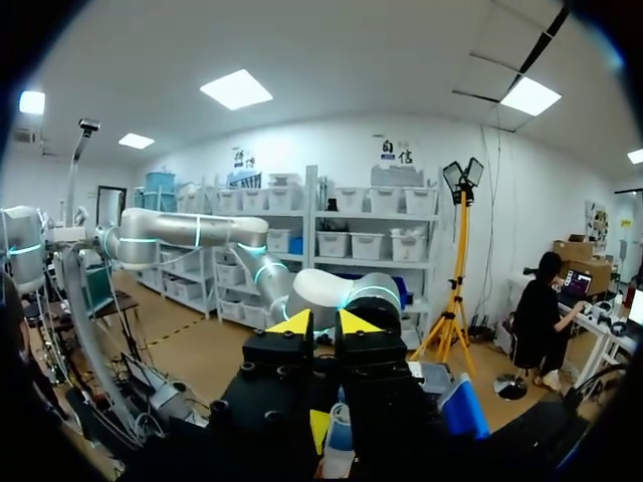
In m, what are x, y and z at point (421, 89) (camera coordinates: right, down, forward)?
(0.947, -1.433, 1.586)

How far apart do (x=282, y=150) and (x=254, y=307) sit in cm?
192.9

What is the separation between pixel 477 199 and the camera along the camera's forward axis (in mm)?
1959

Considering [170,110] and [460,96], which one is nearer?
[460,96]

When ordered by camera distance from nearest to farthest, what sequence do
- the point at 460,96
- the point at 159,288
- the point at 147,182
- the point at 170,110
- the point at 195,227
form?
1. the point at 195,227
2. the point at 460,96
3. the point at 170,110
4. the point at 147,182
5. the point at 159,288

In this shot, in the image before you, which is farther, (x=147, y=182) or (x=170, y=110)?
(x=147, y=182)

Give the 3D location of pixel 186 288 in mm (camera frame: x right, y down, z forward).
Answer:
(-1965, 766, 2450)

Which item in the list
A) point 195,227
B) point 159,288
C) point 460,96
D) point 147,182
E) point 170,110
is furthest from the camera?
point 159,288

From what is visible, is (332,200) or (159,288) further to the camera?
(159,288)

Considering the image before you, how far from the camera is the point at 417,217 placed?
5.551 feet

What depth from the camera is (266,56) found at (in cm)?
125.1

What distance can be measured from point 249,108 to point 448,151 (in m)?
2.439

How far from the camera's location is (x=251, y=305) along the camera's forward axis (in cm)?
213.8

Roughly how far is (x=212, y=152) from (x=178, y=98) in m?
1.262

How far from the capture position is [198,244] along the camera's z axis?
1.838 feet

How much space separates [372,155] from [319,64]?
1182 millimetres

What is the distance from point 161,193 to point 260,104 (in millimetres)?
2074

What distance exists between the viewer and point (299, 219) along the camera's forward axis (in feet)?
7.890

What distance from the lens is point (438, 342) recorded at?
181.3 cm

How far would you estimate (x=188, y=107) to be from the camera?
1.861 meters

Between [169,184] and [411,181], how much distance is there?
3.626 meters

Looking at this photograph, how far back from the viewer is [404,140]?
2164 mm

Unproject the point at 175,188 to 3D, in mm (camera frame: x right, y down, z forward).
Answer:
(-2633, -806, 2967)
